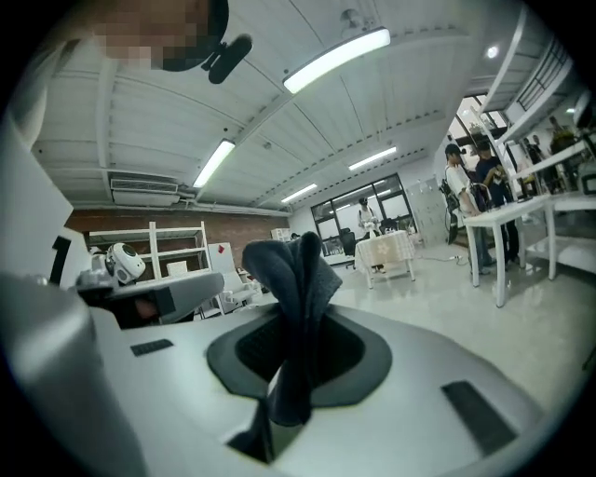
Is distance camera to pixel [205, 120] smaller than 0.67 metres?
no
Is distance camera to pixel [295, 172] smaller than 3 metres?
no
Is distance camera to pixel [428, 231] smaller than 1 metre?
no
